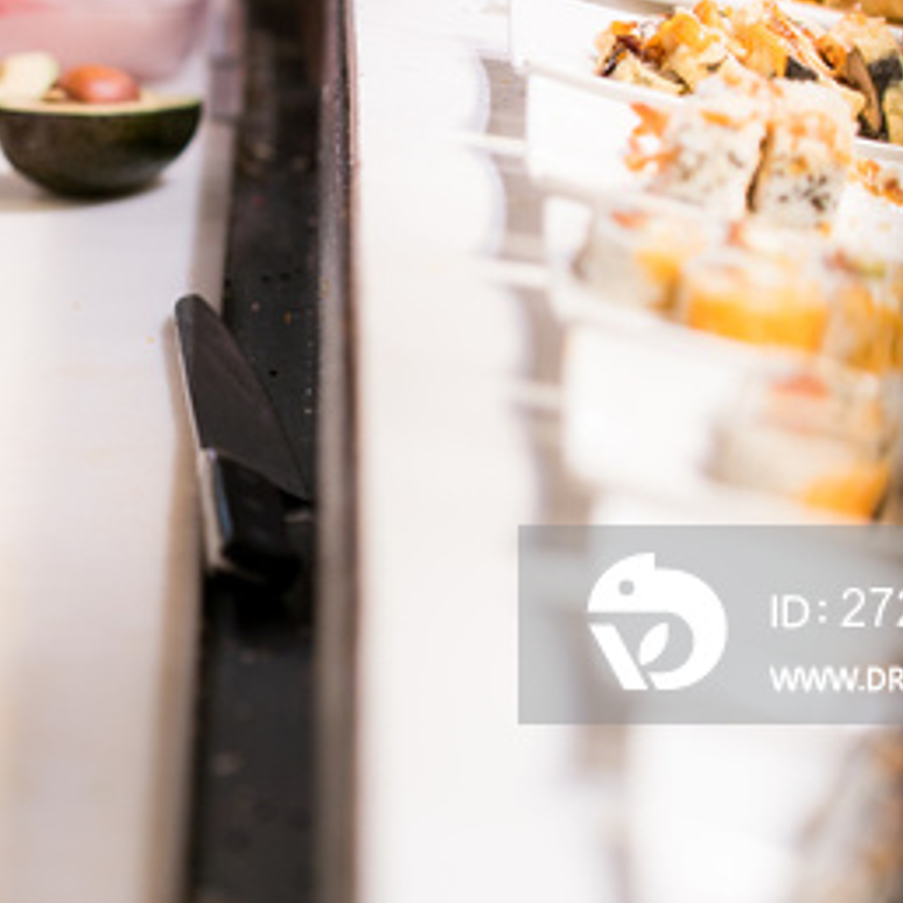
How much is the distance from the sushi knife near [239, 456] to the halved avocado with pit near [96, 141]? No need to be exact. 32 cm
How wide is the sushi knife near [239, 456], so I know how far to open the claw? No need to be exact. 4 cm
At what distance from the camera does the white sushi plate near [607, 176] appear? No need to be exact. 150 cm
